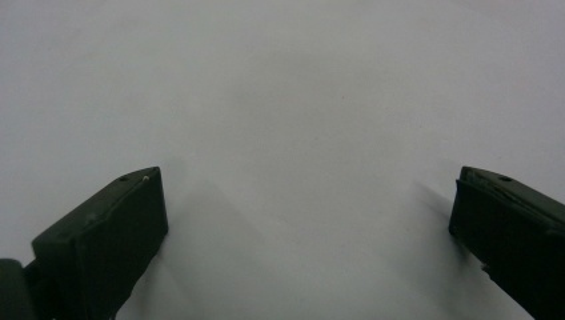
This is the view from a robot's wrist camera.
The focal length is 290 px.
Point (315, 168) and point (357, 59): which one is nearer to the camera?
=> point (315, 168)
Please verify whether the lens is less than 1 inch from point (497, 192). Reply YES or NO.
=> NO
What's the range from the camera to point (51, 178) in inches?
=> roughly 4.1 inches
Looking at this photo, what's the depth of point (389, 199) in inches?
=> roughly 3.9 inches
